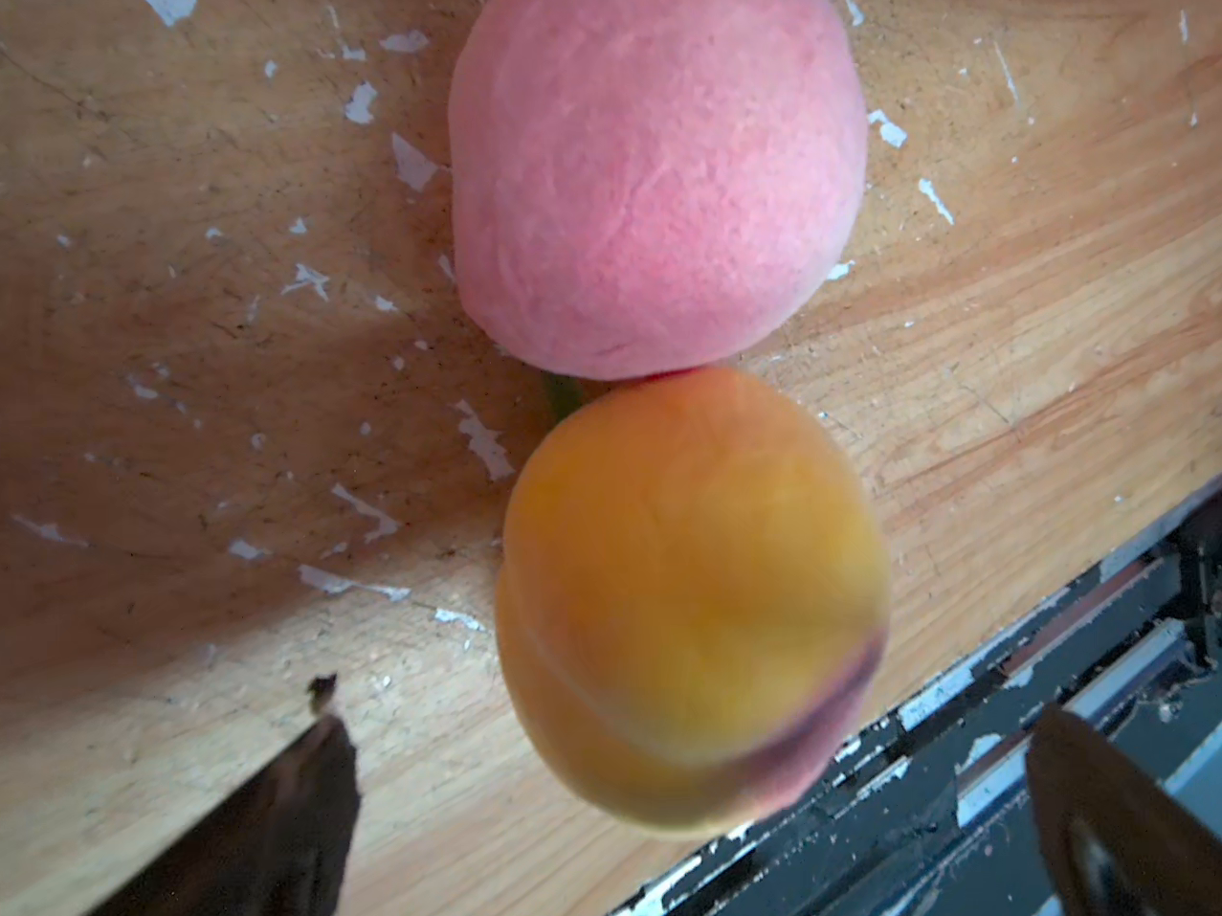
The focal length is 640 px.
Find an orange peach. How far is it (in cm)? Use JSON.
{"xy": [694, 573], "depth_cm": 9.7}
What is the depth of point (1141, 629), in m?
0.291
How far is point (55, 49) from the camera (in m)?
0.114
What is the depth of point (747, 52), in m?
0.090
